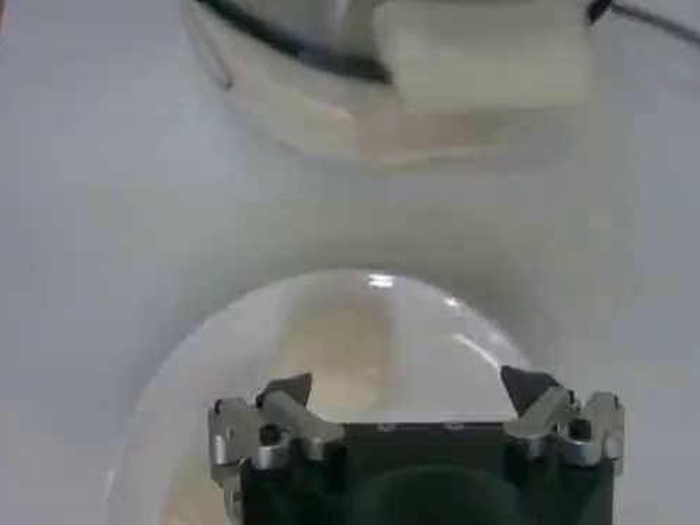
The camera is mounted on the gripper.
**How far apart are the spot at pixel (x=474, y=200) and the spot at pixel (x=465, y=257) in real space, point to point, in cm?**
4.8 cm

**60 cm: is the spot at pixel (x=382, y=186) farther than that from the camera? Answer yes or no.**
no

**Guess how far the spot at pixel (x=465, y=257) is from the lens. Use cm.**
36.4 cm

**Guess how far the spot at pixel (x=178, y=367) is from the lens. Use cm.**
31.6 cm

**please estimate depth for the spot at pixel (x=474, y=200)
Use cm.**
37.2 cm

**Between the spot at pixel (x=479, y=335) and the spot at pixel (x=382, y=186), how far is it, in cm?**
13.8 cm

